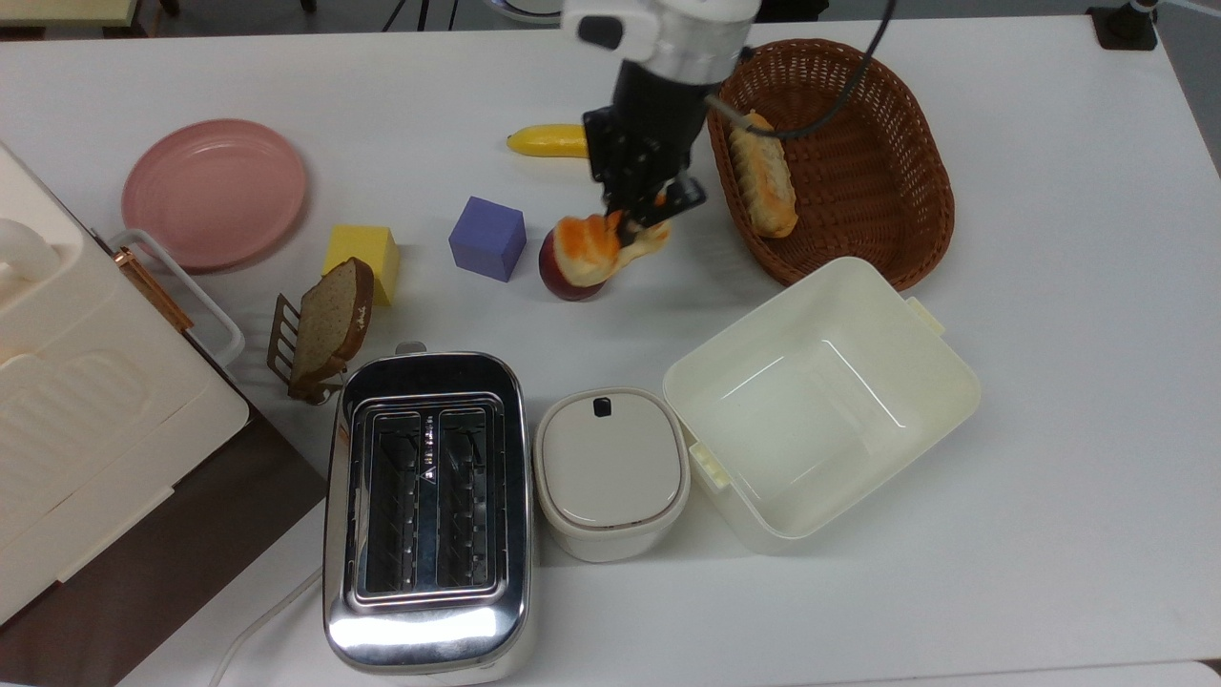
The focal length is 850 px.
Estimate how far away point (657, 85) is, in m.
0.609
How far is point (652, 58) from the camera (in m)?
0.592
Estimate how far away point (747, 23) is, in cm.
58.0
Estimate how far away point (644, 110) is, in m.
0.627
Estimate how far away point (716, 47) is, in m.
0.581
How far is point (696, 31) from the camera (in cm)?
57.0
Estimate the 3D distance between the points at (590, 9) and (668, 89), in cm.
7.8
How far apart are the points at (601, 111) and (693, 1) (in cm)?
16.6
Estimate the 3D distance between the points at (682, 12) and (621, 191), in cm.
19.0
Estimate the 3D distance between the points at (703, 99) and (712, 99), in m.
0.009
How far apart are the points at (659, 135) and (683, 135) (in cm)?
2.0
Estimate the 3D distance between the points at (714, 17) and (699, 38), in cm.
1.6
